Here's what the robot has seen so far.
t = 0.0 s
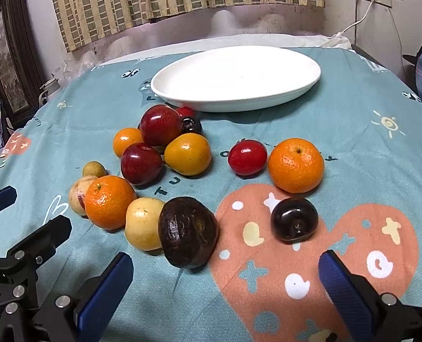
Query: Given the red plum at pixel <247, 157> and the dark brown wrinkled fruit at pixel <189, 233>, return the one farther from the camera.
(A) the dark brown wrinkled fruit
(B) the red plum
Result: (B)
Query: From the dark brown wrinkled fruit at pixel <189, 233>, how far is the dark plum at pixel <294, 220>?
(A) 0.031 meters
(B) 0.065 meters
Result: (B)
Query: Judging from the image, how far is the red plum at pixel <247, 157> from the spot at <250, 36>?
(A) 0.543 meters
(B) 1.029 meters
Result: (A)
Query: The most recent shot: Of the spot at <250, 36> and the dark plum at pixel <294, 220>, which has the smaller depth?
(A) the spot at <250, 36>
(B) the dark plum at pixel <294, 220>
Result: (B)
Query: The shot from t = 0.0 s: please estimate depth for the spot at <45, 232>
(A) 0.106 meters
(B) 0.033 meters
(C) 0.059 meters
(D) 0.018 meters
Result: (A)
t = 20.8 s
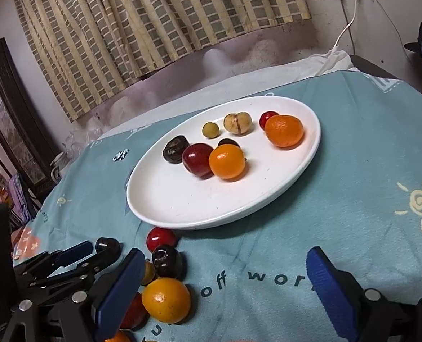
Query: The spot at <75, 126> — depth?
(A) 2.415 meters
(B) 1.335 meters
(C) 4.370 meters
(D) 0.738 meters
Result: (B)
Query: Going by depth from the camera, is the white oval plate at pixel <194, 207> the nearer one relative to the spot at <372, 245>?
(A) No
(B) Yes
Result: (A)
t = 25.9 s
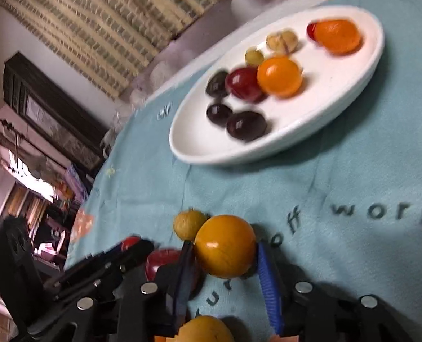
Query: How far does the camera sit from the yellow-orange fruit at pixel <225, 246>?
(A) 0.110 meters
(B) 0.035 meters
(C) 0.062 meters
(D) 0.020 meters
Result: (A)
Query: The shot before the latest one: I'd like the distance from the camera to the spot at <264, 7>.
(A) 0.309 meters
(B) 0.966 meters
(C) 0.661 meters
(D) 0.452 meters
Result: (C)
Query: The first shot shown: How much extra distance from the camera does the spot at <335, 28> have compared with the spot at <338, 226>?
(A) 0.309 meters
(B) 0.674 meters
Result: (B)
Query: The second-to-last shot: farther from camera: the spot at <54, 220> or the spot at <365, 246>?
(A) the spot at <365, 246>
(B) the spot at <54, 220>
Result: (B)
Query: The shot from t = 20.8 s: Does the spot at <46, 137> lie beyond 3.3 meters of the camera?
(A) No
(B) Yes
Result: (A)
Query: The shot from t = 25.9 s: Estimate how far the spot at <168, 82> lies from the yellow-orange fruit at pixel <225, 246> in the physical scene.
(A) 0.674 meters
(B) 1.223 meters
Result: (A)
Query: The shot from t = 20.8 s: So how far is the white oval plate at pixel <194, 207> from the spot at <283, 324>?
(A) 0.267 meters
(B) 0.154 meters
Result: (B)
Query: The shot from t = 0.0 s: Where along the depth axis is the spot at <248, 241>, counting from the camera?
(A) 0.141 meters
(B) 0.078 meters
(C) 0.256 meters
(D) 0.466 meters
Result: (A)
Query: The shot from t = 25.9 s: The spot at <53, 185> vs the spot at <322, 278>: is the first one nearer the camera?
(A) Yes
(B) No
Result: (B)
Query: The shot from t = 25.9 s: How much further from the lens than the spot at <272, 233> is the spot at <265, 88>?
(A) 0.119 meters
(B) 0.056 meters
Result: (B)
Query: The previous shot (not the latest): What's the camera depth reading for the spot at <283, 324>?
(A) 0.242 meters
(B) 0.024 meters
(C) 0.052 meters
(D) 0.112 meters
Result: (D)
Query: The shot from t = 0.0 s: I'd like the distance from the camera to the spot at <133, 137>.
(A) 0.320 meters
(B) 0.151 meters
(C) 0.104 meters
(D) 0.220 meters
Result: (D)
